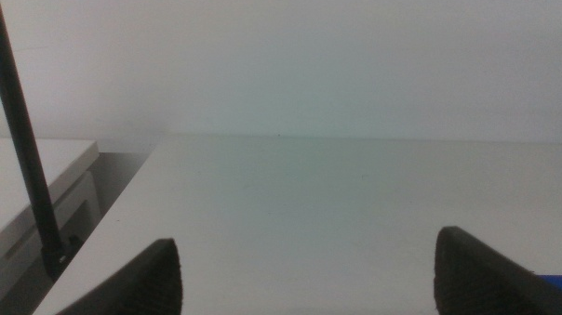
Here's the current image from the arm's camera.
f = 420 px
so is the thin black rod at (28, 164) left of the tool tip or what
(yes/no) Yes
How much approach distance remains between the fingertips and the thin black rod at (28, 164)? In the gripper's forward direction, the gap from the tips to the thin black rod at (28, 164) measures 30.0 centimeters.
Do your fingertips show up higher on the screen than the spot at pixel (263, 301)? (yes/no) Yes.
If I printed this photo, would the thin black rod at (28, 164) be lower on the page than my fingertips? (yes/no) No.
